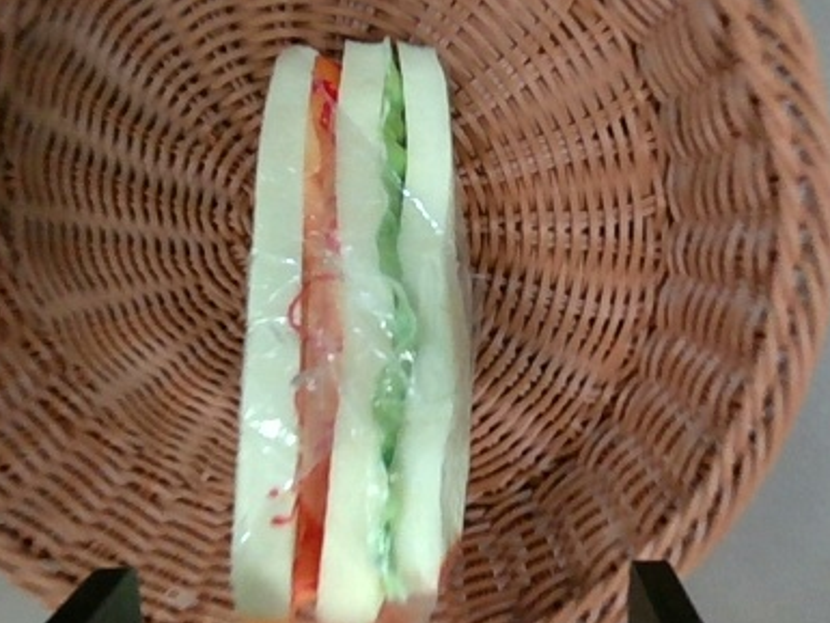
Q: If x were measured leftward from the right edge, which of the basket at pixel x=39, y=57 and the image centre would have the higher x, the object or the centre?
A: The object
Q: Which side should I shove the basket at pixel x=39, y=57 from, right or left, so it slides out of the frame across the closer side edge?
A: Right
